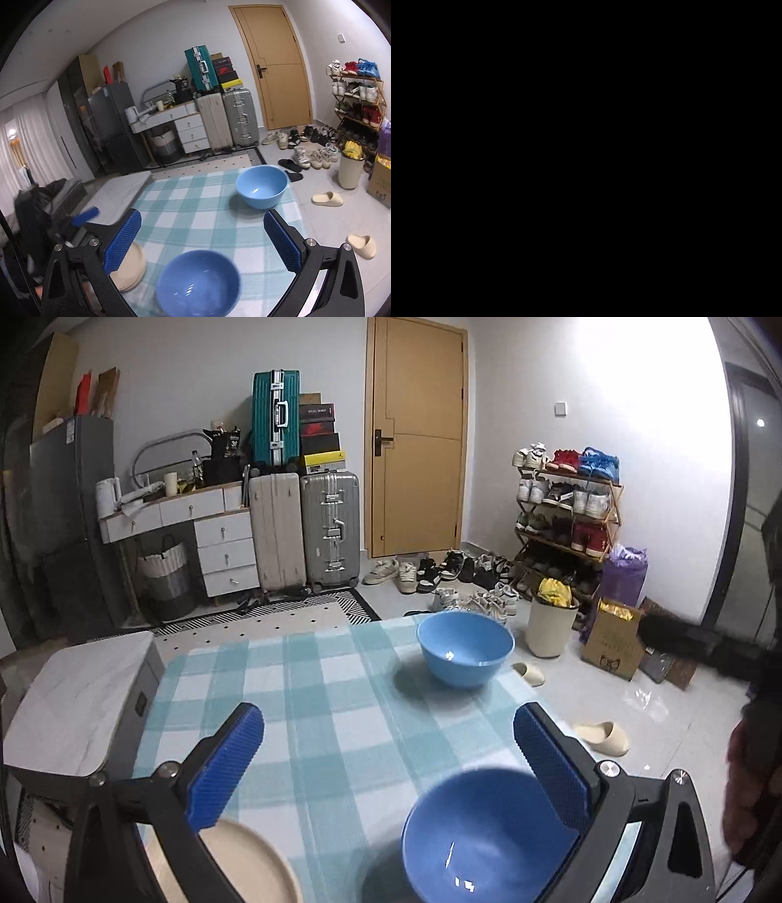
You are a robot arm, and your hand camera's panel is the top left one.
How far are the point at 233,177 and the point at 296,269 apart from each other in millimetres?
601

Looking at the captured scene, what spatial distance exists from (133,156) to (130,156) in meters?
0.054

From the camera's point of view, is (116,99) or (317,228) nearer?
(317,228)

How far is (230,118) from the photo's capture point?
171.8cm

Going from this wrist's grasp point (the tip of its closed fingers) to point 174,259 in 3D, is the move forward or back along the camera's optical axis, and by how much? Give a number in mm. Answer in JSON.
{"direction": "forward", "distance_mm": 155}

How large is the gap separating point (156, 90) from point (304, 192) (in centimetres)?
228.2

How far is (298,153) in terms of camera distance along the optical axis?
1.219 meters

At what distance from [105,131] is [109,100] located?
501mm

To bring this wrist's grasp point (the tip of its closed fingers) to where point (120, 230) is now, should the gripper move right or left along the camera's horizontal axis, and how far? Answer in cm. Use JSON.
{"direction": "left", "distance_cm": 5.3}

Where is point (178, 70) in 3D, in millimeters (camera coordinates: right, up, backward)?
(-346, 1476, -1871)

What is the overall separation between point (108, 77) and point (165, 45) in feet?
3.415

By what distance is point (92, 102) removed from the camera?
1699 mm

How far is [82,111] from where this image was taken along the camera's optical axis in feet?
6.061

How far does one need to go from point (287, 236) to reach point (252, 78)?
2.316m

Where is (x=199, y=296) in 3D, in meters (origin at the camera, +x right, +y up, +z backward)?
(-0.007, -0.285, -0.250)

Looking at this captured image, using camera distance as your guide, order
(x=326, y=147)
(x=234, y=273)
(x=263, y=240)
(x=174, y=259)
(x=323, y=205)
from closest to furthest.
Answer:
(x=234, y=273) → (x=174, y=259) → (x=263, y=240) → (x=323, y=205) → (x=326, y=147)

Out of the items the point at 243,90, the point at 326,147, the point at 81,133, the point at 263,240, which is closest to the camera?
the point at 263,240

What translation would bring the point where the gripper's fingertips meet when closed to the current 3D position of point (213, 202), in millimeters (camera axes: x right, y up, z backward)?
(43, -84, -421)

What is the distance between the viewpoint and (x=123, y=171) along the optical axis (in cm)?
227.0

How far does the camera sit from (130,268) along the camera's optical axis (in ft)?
1.163

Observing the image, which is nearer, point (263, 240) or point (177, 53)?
point (263, 240)

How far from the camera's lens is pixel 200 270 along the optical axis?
292 mm

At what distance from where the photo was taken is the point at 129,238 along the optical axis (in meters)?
0.088

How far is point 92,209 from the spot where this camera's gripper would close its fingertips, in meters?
0.213

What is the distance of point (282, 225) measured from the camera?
8.4 centimetres

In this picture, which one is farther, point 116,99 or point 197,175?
point 116,99

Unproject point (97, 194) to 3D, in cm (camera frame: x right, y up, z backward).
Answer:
(-97.0, -22.9, -112.9)
